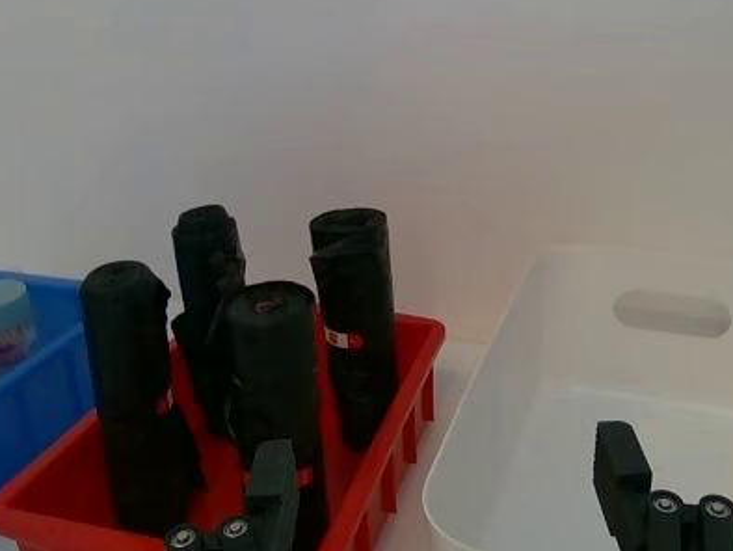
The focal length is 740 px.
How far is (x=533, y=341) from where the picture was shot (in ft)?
1.68

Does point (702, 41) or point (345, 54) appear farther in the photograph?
point (345, 54)

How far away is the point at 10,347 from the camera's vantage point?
0.56 metres

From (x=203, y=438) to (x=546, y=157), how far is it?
1.035 ft

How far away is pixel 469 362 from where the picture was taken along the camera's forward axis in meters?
0.60

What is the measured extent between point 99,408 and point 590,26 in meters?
0.39

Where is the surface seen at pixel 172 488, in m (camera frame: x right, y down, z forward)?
(-0.108, 0.119, 0.431)

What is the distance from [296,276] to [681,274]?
331 mm

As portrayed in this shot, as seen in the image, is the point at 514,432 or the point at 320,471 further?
the point at 514,432

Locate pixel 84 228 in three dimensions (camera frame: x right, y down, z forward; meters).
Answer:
(-0.270, -0.047, 0.728)

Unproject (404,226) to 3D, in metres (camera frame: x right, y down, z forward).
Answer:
(0.032, -0.041, 0.604)

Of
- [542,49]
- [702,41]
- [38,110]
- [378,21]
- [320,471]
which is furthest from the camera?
[38,110]

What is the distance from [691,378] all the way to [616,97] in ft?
0.68

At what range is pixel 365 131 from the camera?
579 mm

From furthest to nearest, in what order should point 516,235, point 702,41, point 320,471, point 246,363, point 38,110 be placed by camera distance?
point 38,110, point 516,235, point 702,41, point 320,471, point 246,363

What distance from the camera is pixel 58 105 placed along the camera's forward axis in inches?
26.50

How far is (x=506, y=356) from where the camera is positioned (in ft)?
1.46

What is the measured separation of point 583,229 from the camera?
549 mm

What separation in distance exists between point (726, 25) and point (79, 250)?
610mm

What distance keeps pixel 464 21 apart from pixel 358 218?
0.18 m

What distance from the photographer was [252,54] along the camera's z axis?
58.5 centimetres

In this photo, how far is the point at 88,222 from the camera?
0.72 m

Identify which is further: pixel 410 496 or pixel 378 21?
pixel 378 21
